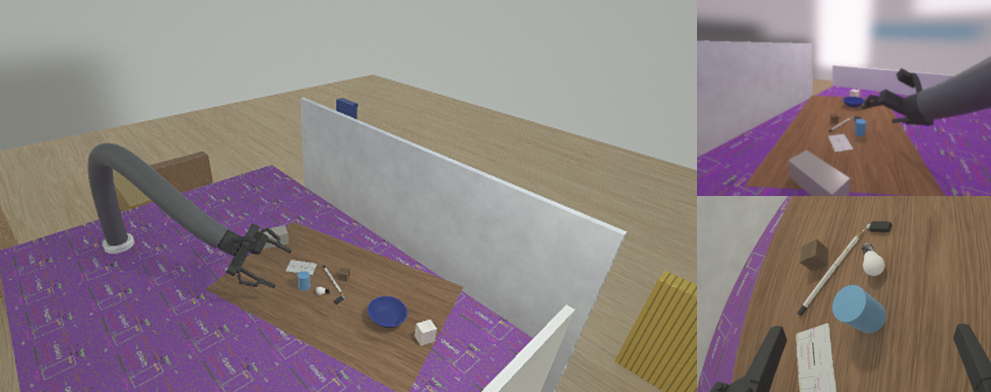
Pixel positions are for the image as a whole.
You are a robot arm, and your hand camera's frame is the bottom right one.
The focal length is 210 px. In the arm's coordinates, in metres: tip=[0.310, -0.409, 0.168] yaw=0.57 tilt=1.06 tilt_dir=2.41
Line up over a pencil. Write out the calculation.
Pencil: pixel (829, 273)
Going straight down, the gripper lands at: (910, 352)
Offset right in the image ≈ -0.097 m
Offset up in the image ≈ 0.107 m
Image right, in the arm's axes = (cos(yaw), sin(yaw)) = (cos(0.57), sin(0.57)) = (0.842, 0.540)
Image up, in the arm's axes = (-sin(yaw), cos(yaw)) = (-0.540, 0.842)
Move = offset right * image right + offset up * image up = -0.097 * (0.842, 0.540) + 0.107 * (-0.540, 0.842) = (-0.139, 0.038) m
Goal = tip + move = (0.310, -0.409) + (-0.139, 0.038) = (0.171, -0.371) m
Length of the move = sqrt((-0.139)^2 + 0.038^2) = 0.144 m
Lined up already (within 0.02 m)? 0.144 >= 0.02, so no
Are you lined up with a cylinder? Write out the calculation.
Cylinder: pixel (858, 309)
Going straight down, the gripper lands at: (910, 352)
Offset right in the image ≈ -0.031 m
Offset up in the image ≈ 0.033 m
Image right, in the arm's axes = (cos(yaw), sin(yaw)) = (cos(0.57), sin(0.57)) = (0.842, 0.540)
Image up, in the arm's axes = (-sin(yaw), cos(yaw)) = (-0.540, 0.842)
Move = offset right * image right + offset up * image up = -0.031 * (0.842, 0.540) + 0.033 * (-0.540, 0.842) = (-0.044, 0.011) m
Goal = tip + move = (0.310, -0.409) + (-0.044, 0.011) = (0.266, -0.398) m
Length of the move = sqrt((-0.044)^2 + 0.011^2) = 0.045 m
Lined up (within 0.02 m)? 0.045 >= 0.02, so no
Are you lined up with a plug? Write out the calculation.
Plug: pixel (879, 226)
Going straight down, the gripper lands at: (910, 352)
Offset right in the image ≈ -0.023 m
Offset up in the image ≈ 0.155 m
Image right, in the arm's axes = (cos(yaw), sin(yaw)) = (cos(0.57), sin(0.57)) = (0.842, 0.540)
Image up, in the arm's axes = (-sin(yaw), cos(yaw)) = (-0.540, 0.842)
Move = offset right * image right + offset up * image up = -0.023 * (0.842, 0.540) + 0.155 * (-0.540, 0.842) = (-0.103, 0.118) m
Goal = tip + move = (0.310, -0.409) + (-0.103, 0.118) = (0.207, -0.291) m
Length of the move = sqrt((-0.103)^2 + 0.118^2) = 0.157 m
Lined up (within 0.02 m)? 0.157 >= 0.02, so no
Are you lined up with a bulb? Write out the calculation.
Bulb: pixel (872, 261)
Going straight down, the gripper lands at: (910, 352)
Offset right in the image ≈ -0.027 m
Offset up in the image ≈ 0.095 m
Image right, in the arm's axes = (cos(yaw), sin(yaw)) = (cos(0.57), sin(0.57)) = (0.842, 0.540)
Image up, in the arm's axes = (-sin(yaw), cos(yaw)) = (-0.540, 0.842)
Move = offset right * image right + offset up * image up = -0.027 * (0.842, 0.540) + 0.095 * (-0.540, 0.842) = (-0.074, 0.065) m
Goal = tip + move = (0.310, -0.409) + (-0.074, 0.065) = (0.236, -0.344) m
Length of the move = sqrt((-0.074)^2 + 0.065^2) = 0.098 m
Lined up (within 0.02 m)? 0.098 >= 0.02, so no
